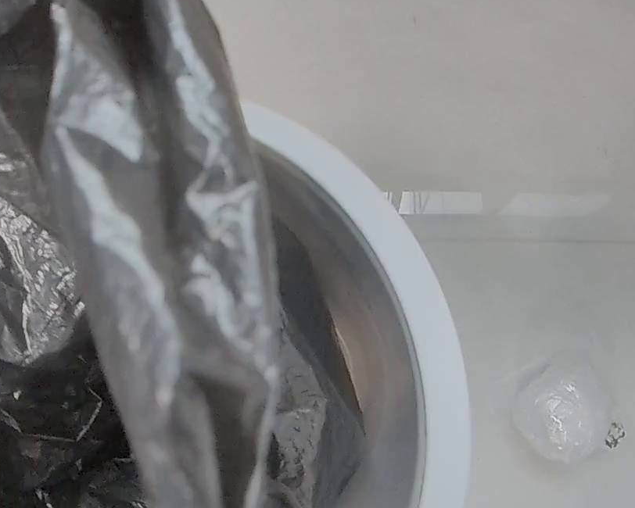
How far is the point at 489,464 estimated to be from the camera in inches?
12.00

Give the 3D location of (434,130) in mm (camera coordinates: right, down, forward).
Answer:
(113, -117, 379)

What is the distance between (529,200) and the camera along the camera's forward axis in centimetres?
35.2

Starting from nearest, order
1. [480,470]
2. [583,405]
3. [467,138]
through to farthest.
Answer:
[583,405] < [480,470] < [467,138]

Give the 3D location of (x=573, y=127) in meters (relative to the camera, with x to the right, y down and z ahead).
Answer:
(0.251, -0.121, 0.362)

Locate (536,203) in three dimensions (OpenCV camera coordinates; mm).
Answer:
(198, -45, 350)

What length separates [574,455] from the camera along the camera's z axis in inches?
9.90

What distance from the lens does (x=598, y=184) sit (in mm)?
346

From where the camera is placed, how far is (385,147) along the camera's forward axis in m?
0.38

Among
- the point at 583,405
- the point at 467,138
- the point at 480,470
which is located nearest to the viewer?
the point at 583,405

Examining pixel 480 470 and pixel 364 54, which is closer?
pixel 480 470

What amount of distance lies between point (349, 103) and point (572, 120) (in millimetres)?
220

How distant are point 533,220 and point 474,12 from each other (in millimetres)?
239

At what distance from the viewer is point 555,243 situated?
0.34m

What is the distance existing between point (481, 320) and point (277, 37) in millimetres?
363

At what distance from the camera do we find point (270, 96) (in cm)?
41.3

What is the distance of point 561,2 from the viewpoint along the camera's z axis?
0.40m

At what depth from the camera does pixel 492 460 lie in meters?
0.30

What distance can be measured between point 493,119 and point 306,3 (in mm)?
251

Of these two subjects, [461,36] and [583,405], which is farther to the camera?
[461,36]

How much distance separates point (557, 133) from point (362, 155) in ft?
0.63

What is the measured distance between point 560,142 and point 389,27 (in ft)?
0.69
